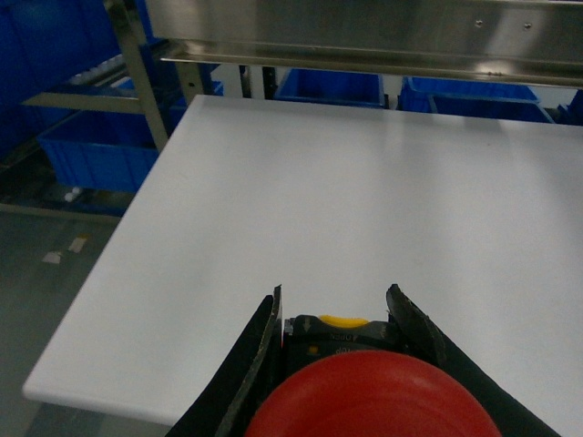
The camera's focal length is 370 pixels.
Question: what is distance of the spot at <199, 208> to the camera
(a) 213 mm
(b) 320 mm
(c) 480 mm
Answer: c

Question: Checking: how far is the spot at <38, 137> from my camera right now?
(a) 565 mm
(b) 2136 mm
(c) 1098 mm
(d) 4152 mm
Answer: c

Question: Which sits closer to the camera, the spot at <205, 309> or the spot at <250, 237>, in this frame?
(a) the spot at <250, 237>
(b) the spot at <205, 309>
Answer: b

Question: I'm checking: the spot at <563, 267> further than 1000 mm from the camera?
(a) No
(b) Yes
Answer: a

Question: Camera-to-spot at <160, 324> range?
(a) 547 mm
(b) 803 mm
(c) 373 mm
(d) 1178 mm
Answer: c

